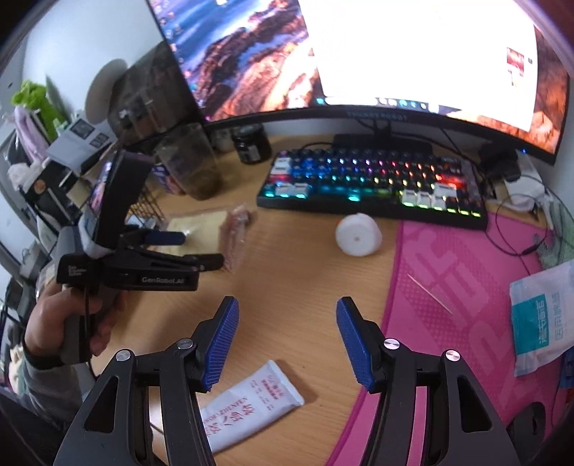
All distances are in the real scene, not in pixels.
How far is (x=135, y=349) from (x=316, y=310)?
239 millimetres

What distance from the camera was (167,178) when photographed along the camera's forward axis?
369 millimetres

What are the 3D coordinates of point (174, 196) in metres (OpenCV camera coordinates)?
(-0.230, -0.091, 0.410)

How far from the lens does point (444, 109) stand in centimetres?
16.5

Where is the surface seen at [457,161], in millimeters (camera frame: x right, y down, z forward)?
(236, -110, 223)

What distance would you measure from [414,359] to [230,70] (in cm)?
33.9

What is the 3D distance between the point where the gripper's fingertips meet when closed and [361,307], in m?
0.098

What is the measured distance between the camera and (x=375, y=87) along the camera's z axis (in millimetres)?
186

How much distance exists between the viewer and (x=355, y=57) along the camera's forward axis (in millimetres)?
165

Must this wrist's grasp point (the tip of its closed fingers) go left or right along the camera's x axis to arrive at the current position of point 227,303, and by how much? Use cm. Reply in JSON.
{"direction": "left", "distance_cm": 3.0}

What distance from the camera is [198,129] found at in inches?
11.43

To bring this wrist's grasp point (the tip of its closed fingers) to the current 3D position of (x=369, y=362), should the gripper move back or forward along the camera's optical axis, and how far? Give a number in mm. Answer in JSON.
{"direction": "back", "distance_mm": 60}

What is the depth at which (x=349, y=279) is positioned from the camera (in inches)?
8.42

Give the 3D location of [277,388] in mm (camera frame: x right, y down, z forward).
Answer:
(-7, 124, 157)

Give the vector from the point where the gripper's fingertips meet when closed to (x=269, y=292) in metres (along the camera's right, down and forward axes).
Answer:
(-0.018, 0.017, 0.099)

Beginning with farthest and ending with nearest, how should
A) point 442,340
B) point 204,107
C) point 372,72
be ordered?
point 204,107, point 372,72, point 442,340

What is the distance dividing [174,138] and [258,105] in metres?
0.164

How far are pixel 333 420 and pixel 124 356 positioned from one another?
16.4 cm

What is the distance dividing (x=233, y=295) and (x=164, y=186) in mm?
317

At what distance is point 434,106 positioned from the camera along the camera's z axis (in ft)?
0.555

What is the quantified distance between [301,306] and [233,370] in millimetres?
93

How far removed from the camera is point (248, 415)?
144 mm

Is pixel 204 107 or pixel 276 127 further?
pixel 276 127

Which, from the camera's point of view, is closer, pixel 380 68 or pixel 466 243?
pixel 380 68

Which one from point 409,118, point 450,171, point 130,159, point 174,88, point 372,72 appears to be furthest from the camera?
point 174,88

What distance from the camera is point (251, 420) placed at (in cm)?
14.1

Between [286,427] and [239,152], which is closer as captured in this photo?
[286,427]
